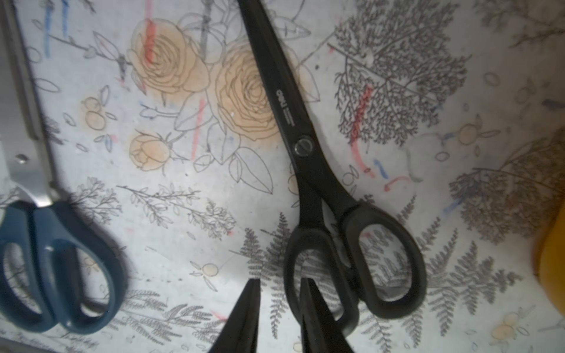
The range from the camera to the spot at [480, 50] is 8.2 centimeters.
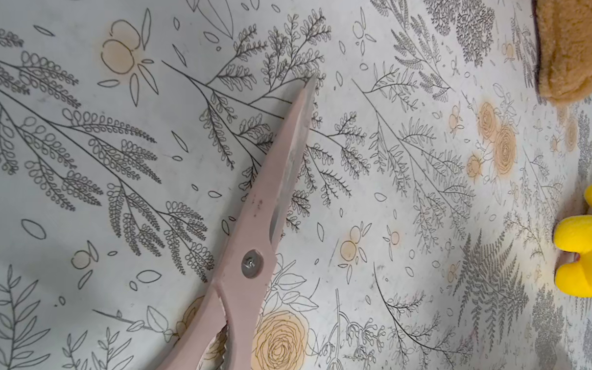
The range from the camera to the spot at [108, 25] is 11.7 centimeters.
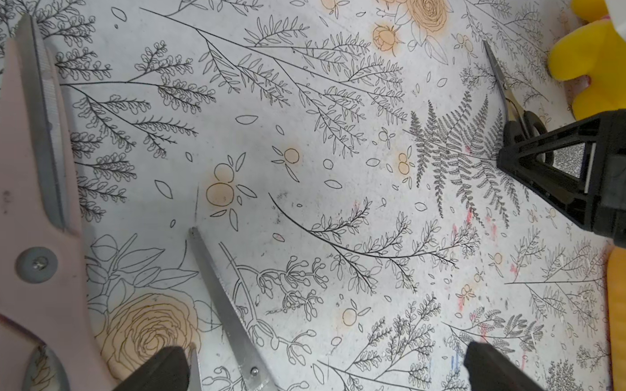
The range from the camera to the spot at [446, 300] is 20.2 centimeters.
